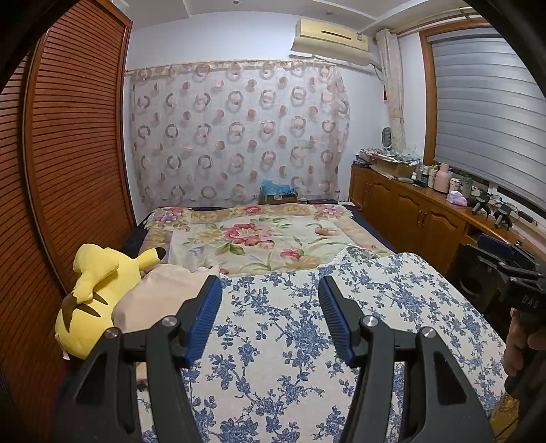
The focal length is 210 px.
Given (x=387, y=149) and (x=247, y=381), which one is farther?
(x=387, y=149)

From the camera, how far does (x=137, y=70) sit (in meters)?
1.341

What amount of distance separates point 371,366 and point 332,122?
89.05 inches

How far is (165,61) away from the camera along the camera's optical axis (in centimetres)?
139.4

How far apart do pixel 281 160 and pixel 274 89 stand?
742 mm

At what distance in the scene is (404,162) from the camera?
1486 millimetres

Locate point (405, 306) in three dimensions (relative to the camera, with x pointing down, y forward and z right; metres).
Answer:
(0.153, 0.324, 0.258)

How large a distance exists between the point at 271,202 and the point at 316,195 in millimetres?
572

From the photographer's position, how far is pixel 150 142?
5.627ft

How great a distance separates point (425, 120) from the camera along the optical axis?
140.7 centimetres

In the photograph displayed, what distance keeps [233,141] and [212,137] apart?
0.218 m

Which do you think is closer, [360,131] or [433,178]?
[433,178]

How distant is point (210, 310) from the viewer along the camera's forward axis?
0.314 ft

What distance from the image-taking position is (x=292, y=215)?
141.0cm

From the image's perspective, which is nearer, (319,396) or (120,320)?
(319,396)

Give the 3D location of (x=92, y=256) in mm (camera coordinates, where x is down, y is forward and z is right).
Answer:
(85, 430, -502)

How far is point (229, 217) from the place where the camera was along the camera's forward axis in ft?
4.431

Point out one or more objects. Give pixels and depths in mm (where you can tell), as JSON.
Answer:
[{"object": "yellow plush toy", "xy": [99, 293], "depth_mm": 411}, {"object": "slatted wooden wardrobe", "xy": [68, 170]}, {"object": "flowered blanket", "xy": [259, 235], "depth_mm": 1157}, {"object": "wooden cabinet", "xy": [416, 211], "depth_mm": 1310}, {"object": "blue-and-white floral cloth", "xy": [290, 334], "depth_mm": 294}]
